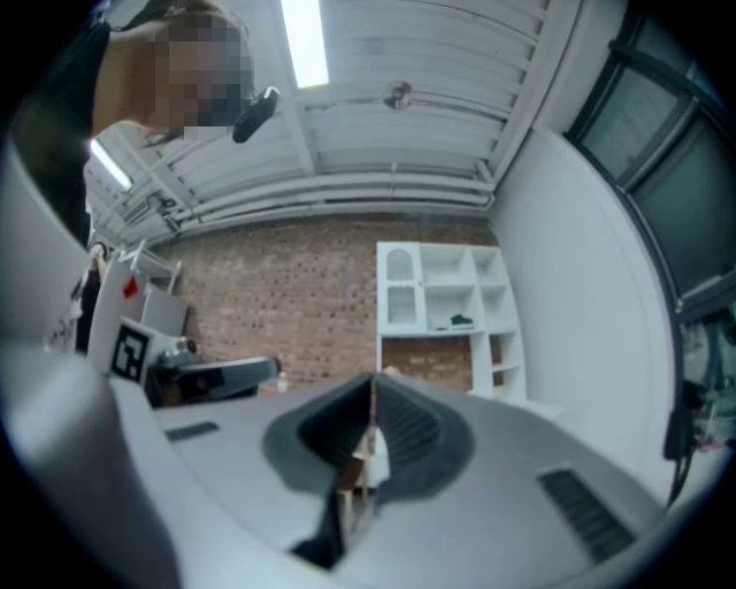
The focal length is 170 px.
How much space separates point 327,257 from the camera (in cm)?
157.1

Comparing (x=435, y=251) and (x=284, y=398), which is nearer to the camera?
(x=284, y=398)

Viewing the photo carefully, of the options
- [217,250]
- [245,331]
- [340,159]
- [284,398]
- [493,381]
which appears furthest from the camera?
[217,250]

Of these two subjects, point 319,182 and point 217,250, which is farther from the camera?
point 217,250

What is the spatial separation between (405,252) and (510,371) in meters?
1.18

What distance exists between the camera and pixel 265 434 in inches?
1.55

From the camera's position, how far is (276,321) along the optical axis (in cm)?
137.1

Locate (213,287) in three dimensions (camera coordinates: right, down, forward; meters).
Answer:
(-1.733, -0.041, 1.513)

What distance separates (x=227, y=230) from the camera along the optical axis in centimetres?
178.9

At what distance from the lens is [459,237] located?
1.62 m

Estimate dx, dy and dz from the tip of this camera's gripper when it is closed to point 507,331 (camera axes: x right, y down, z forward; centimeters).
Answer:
(93.0, 22.7, 88.3)

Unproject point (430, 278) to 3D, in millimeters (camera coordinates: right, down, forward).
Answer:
(480, -96, 1376)

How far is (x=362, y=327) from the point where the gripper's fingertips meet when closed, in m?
1.26

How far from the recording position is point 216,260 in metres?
1.63

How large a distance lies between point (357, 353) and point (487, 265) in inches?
52.17

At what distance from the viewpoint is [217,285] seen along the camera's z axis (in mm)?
1516

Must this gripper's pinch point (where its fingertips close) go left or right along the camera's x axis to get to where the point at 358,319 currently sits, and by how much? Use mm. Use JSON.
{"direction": "left", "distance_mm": 101}

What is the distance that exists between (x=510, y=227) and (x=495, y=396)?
4.968ft

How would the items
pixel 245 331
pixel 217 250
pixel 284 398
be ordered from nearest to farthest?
pixel 284 398, pixel 245 331, pixel 217 250

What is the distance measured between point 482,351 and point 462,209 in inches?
58.78

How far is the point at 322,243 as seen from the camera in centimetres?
162.9

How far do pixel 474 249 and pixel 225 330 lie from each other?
2291mm

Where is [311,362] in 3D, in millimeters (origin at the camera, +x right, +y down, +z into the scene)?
(-471, 560, 1251)

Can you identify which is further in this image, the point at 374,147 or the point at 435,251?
the point at 374,147

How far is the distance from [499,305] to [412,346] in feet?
2.53

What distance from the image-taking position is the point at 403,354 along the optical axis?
1.26 metres

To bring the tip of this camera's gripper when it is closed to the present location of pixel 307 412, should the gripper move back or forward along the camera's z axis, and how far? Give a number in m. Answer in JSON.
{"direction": "back", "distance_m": 0.049}
